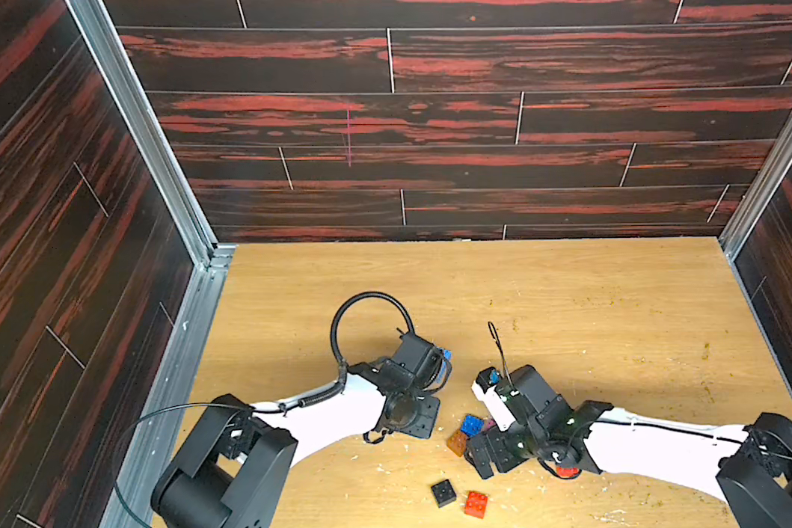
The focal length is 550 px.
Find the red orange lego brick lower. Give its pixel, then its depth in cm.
(476, 505), 85.7 cm
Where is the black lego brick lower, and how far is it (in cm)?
(442, 491), 86.8 cm
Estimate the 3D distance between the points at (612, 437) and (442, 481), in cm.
36.2
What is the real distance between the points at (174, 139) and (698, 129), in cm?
98.7
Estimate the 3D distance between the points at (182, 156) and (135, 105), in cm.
13.8
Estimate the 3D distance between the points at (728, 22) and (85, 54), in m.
1.016
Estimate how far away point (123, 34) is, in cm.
87.3
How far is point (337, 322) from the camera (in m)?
0.822
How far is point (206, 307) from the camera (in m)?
1.163
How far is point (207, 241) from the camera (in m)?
1.230
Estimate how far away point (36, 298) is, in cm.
76.0
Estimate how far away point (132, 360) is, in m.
0.995
